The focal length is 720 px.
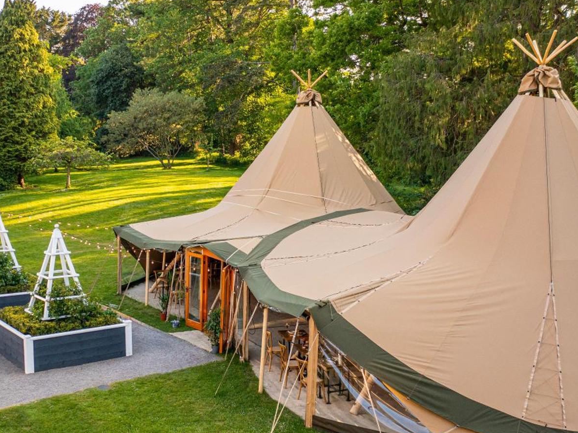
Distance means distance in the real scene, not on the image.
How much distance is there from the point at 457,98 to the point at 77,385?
10.9 metres

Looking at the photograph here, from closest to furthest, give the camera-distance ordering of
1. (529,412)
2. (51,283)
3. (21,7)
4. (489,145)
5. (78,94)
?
(529,412)
(489,145)
(51,283)
(21,7)
(78,94)

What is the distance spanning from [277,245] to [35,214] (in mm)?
18753

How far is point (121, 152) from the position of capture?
37.6 metres

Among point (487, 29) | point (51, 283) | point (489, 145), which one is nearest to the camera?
point (489, 145)

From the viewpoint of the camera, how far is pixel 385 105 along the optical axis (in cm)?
1769

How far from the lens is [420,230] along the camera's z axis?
9580mm

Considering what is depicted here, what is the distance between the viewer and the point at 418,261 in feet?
28.7

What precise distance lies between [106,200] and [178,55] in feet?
39.7

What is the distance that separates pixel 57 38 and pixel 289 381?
64216 mm

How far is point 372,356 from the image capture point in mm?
7917

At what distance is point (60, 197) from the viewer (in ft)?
100

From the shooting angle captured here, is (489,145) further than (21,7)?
No

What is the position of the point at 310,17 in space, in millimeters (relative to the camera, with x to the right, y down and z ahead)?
(713, -6767, 24677)

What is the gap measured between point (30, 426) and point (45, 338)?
244 centimetres

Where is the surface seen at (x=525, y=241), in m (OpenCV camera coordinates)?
(2.65, 0.28, 8.33)

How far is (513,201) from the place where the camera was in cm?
857

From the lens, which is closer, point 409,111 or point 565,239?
point 565,239

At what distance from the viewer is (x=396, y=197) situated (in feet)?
71.7

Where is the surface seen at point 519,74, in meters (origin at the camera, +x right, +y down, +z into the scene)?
(5.19, -3.22, 16.83)

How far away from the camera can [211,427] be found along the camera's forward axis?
8.50m

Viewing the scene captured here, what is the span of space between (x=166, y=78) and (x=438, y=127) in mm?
28021

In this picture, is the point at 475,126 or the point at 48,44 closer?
the point at 475,126
